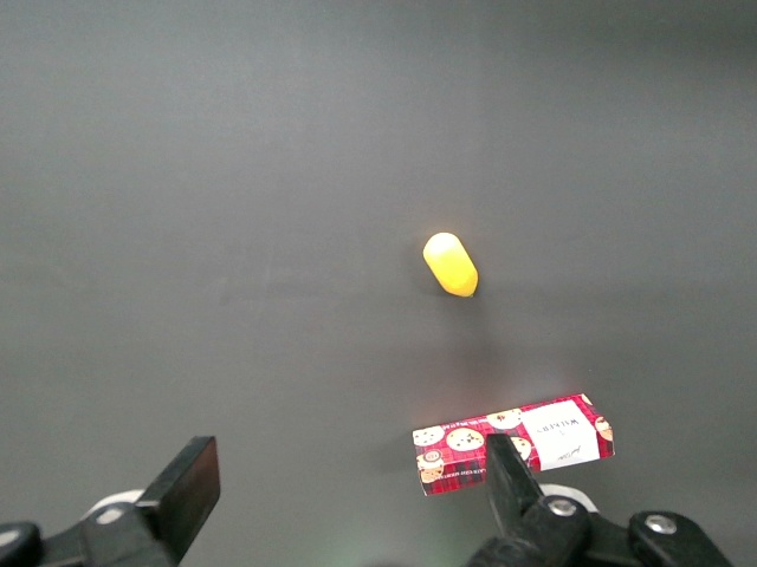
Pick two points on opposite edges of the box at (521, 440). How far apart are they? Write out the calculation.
Real size ≈ 25.3 cm
Edges: (418, 463), (607, 422)
Size in pixels = sqrt((607 - 418)^2 + (463 - 422)^2) = 193 px
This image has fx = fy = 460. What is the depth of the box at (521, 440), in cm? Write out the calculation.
Distance = focal length * real size / size in pixels = 460 * 25.3 / 193 = 60.3 cm
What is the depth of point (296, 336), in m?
0.600
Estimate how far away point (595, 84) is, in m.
0.534
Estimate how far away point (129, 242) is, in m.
0.574
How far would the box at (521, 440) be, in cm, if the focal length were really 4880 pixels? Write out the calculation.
Distance = focal length * real size / size in pixels = 4880 * 25.3 / 193 = 639.7 cm
